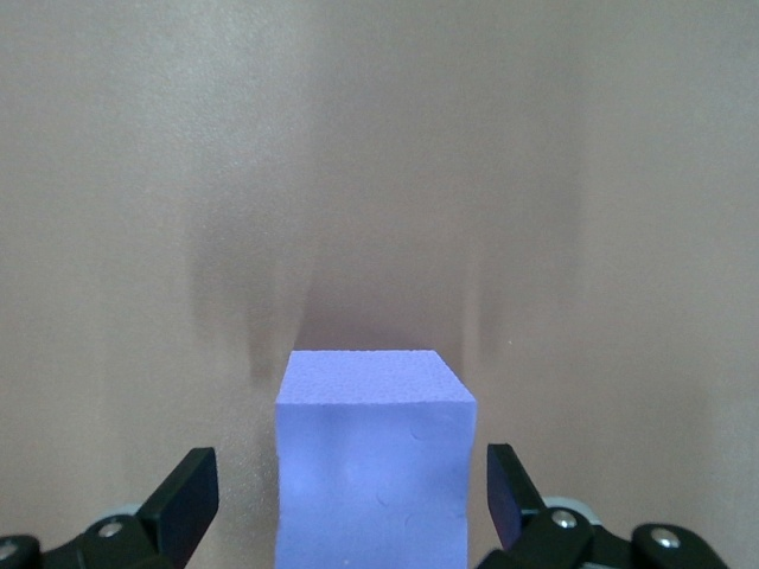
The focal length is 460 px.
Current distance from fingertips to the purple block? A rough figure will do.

about 3 centimetres

